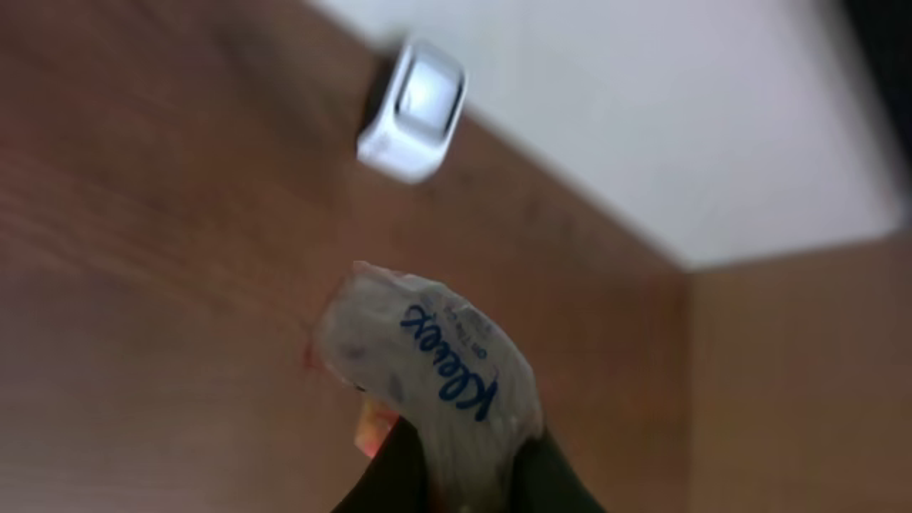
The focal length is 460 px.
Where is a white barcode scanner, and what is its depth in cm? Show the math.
Location: (406, 136)
Edge pixels: (386, 173), (445, 55)
Span in the image = √((445 − 386)² + (173 − 55)²) = 132 px
Physical span ≈ 14.7 cm
Distance = focal length × physical span ÷ span in the image = 460 × 14.7 ÷ 132 = 51.2 cm
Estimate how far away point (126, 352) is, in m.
0.357
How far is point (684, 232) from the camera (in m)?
0.911
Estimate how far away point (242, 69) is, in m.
0.449
